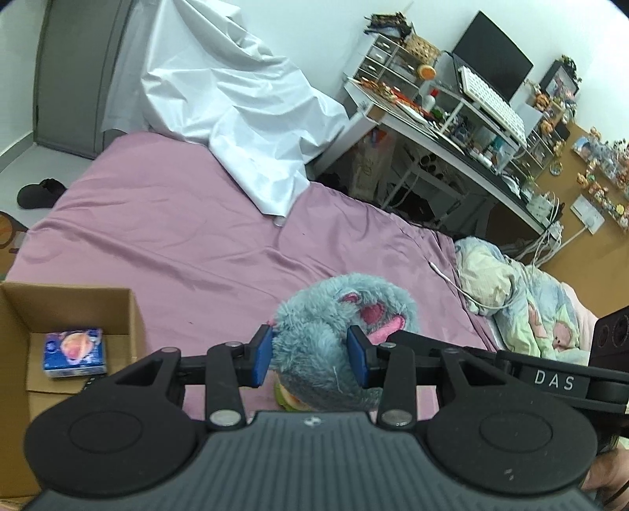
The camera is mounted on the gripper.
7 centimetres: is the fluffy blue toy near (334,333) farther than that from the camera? yes
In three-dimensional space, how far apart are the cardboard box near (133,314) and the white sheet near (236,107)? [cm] 56.4 centimetres
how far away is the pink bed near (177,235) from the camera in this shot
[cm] 38.1 centimetres
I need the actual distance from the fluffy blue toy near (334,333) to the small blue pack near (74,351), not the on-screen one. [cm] 25.0 centimetres
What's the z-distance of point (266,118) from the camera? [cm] 62.7 centimetres
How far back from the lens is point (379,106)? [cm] 53.5 centimetres
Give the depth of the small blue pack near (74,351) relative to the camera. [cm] 20.0 centimetres
